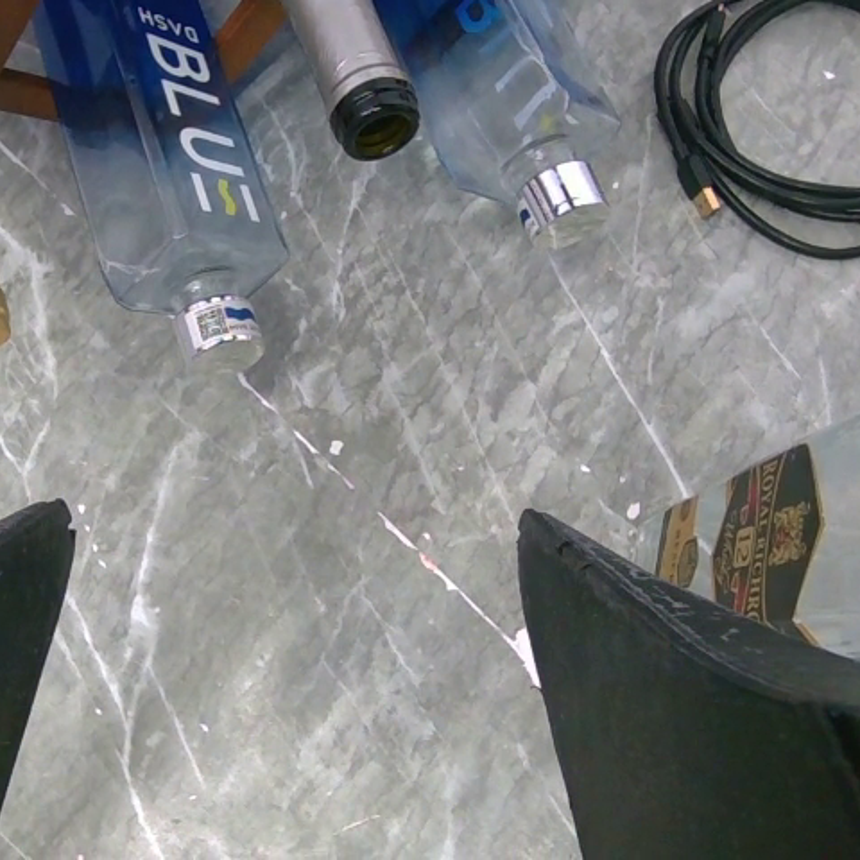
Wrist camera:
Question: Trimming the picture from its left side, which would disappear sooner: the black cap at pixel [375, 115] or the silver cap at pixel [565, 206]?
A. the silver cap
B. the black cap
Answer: B. the black cap

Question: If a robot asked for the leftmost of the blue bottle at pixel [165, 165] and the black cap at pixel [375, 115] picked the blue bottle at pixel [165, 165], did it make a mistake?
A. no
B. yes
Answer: A. no

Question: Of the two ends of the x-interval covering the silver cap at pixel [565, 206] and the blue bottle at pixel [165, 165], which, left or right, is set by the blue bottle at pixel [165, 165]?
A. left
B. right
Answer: A. left

